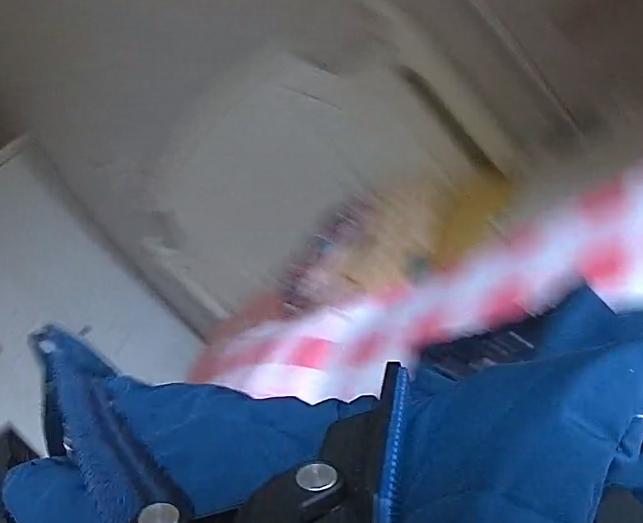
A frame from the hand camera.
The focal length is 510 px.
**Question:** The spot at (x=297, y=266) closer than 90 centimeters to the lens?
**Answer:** no

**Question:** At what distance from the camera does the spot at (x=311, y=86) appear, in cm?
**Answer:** Estimated at 134.5 centimeters.

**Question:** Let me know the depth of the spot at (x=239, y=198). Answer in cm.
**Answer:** Roughly 175.5 centimeters from the viewpoint.

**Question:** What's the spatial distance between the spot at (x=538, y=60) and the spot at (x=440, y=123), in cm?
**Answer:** Close to 30.1 centimeters.

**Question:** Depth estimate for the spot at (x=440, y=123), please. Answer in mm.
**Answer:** Approximately 1236 millimeters.

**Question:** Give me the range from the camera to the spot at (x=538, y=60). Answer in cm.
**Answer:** Roughly 103.9 centimeters from the viewpoint.

